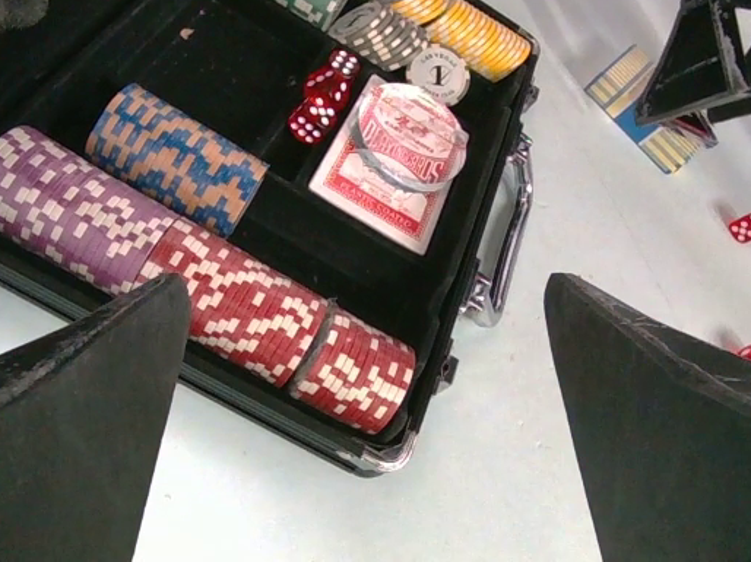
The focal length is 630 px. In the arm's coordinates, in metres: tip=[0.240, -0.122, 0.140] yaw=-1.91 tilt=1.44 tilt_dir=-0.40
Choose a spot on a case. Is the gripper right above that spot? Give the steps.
Case: at (162, 25)
Going straight down, the gripper lands at: (254, 396)
Offset right in the picture ≈ -0.061 m
Offset up in the picture ≈ 0.176 m
Picture right, in the arm's axes = (cos(yaw), sin(yaw)) = (cos(-1.91), sin(-1.91)) = (-0.333, -0.943)
Picture up, in the arm's axes = (-sin(yaw), cos(yaw)) = (0.943, -0.333)
Move = offset right · picture right + offset up · picture up = -0.061 · (-0.333, -0.943) + 0.176 · (0.943, -0.333) = (0.186, -0.001) m
New position = tip + move = (0.240, -0.122) + (0.186, -0.001) = (0.426, -0.123) m
Distance to move = √(0.186² + (-0.001)²) = 0.186 m
Lined up (within 0.02 m)? 0.186 ≥ 0.02, so no
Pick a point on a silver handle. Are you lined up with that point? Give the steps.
Silver handle: at (488, 291)
Going straight down, the gripper lands at: (254, 396)
Offset right in the picture ≈ 0.111 m
Offset up in the picture ≈ 0.062 m
Picture right, in the arm's axes = (cos(yaw), sin(yaw)) = (cos(-1.91), sin(-1.91)) = (-0.333, -0.943)
Picture up, in the arm's axes = (-sin(yaw), cos(yaw)) = (0.943, -0.333)
Move = offset right · picture right + offset up · picture up = 0.111 · (-0.333, -0.943) + 0.062 · (0.943, -0.333) = (0.022, -0.125) m
New position = tip + move = (0.240, -0.122) + (0.022, -0.125) = (0.262, -0.247) m
Distance to move = √(0.022² + (-0.125)²) = 0.127 m
Lined up (within 0.02 m)? 0.127 ≥ 0.02, so no
